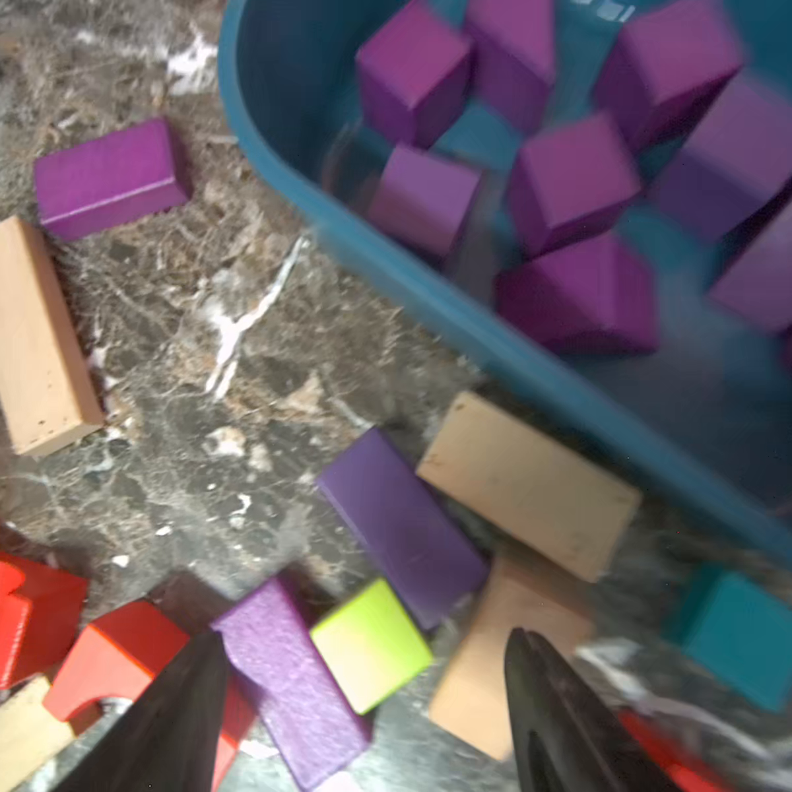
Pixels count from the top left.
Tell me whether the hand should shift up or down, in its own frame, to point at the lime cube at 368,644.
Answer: Down.
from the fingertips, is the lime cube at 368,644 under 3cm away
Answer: No.
